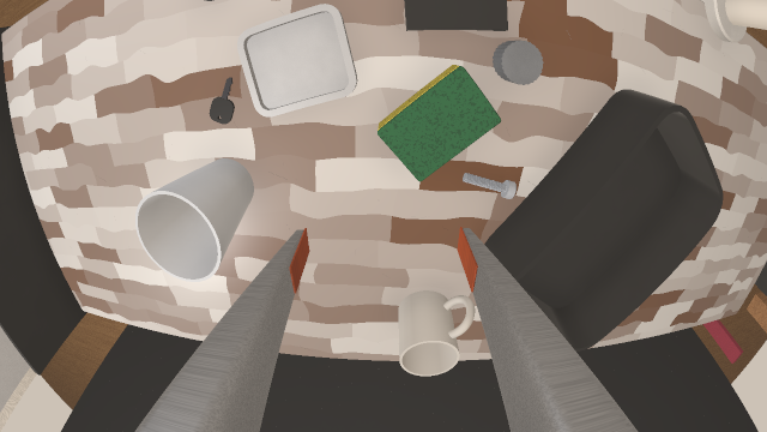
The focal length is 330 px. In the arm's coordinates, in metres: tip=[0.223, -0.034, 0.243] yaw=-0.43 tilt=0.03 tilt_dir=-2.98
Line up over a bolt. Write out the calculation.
Bolt: pixel (501, 187)
Where the gripper would land: (386, 136)
Offset right in the picture ≈ 0.117 m
Offset up in the picture ≈ -0.048 m
Picture right, in the arm's axes = (cos(yaw), sin(yaw)) = (cos(-0.43), sin(-0.43)) = (0.909, -0.417)
Picture up, in the arm's axes = (-sin(yaw), cos(yaw)) = (0.417, 0.909)
Move = offset right × picture right + offset up × picture up = 0.117 × (0.909, -0.417) + (-0.048) × (0.417, 0.909) = (0.086, -0.092) m
New position = tip + move = (0.223, -0.034) + (0.086, -0.092) = (0.309, -0.126) m
Distance to move = √(0.086² + (-0.092)²) = 0.126 m
Lined up already (within 0.02 m)? 0.126 ≥ 0.02, so no
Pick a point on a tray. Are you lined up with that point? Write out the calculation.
Tray: pixel (297, 60)
Where the gripper would land: (386, 136)
Offset right in the picture ≈ -0.082 m
Offset up in the picture ≈ 0.077 m
Picture right, in the arm's axes = (cos(yaw), sin(yaw)) = (cos(-0.43), sin(-0.43)) = (0.909, -0.417)
Picture up, in the arm's axes = (-sin(yaw), cos(yaw)) = (0.417, 0.909)
Move = offset right × picture right + offset up × picture up = -0.082 × (0.909, -0.417) + 0.077 × (0.417, 0.909) = (-0.042, 0.104) m
New position = tip + move = (0.223, -0.034) + (-0.042, 0.104) = (0.181, 0.070) m
Distance to move = √((-0.042)² + 0.104²) = 0.112 m
Lined up (within 0.02 m)? 0.112 ≥ 0.02, so no
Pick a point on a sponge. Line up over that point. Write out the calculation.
Sponge: pixel (438, 123)
Where the gripper would land: (386, 136)
Offset right in the picture ≈ 0.044 m
Offset up in the picture ≈ 0.021 m
Picture right, in the arm's axes = (cos(yaw), sin(yaw)) = (cos(-0.43), sin(-0.43)) = (0.909, -0.417)
Picture up, in the arm's axes = (-sin(yaw), cos(yaw)) = (0.417, 0.909)
Move = offset right × picture right + offset up × picture up = 0.044 × (0.909, -0.417) + 0.021 × (0.417, 0.909) = (0.049, 0.001) m
New position = tip + move = (0.223, -0.034) + (0.049, 0.001) = (0.272, -0.033) m
Distance to move = √(0.049² + 0.001²) = 0.049 m
Lined up already (within 0.02 m)? 0.049 ≥ 0.02, so no
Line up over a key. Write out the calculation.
Key: pixel (223, 106)
Where the gripper would land: (386, 136)
Offset right in the picture ≈ -0.165 m
Offset up in the picture ≈ 0.040 m
Picture right, in the arm's axes = (cos(yaw), sin(yaw)) = (cos(-0.43), sin(-0.43)) = (0.909, -0.417)
Picture up, in the arm's axes = (-sin(yaw), cos(yaw)) = (0.417, 0.909)
Move = offset right × picture right + offset up × picture up = -0.165 × (0.909, -0.417) + 0.040 × (0.417, 0.909) = (-0.133, 0.105) m
New position = tip + move = (0.223, -0.034) + (-0.133, 0.105) = (0.090, 0.071) m
Distance to move = √((-0.133)² + 0.105²) = 0.169 m
Lined up already (within 0.02 m)? 0.169 ≥ 0.02, so no
